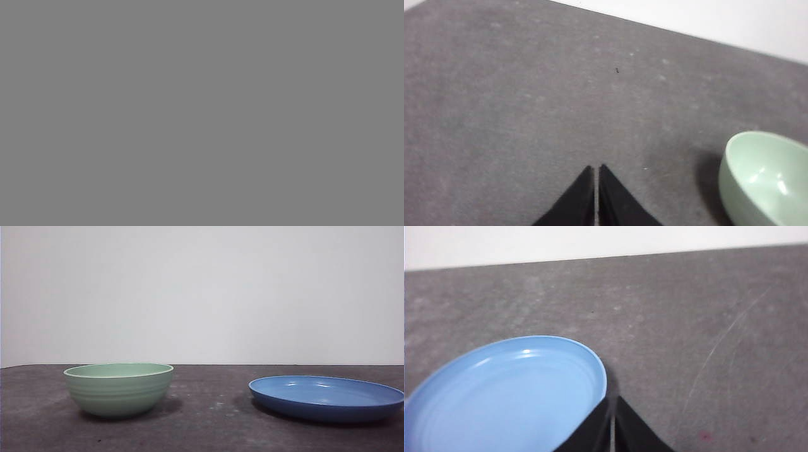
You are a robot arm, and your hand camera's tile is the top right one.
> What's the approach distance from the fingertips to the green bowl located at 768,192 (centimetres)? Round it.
Approximately 15 centimetres.
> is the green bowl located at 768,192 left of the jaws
No.
